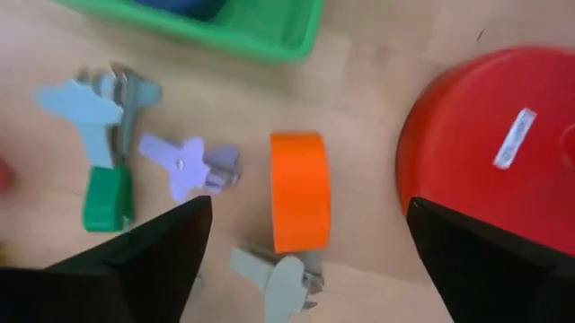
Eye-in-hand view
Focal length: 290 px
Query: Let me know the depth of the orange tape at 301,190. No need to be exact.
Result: Estimated at 0.13 meters.
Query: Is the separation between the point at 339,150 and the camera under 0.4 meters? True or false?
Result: true
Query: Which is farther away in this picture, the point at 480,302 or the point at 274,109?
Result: The more distant is the point at 274,109.
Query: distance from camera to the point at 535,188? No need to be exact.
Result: Looks like 0.17 meters.
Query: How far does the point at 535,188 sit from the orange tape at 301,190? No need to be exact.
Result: Roughly 0.15 meters in a straight line.
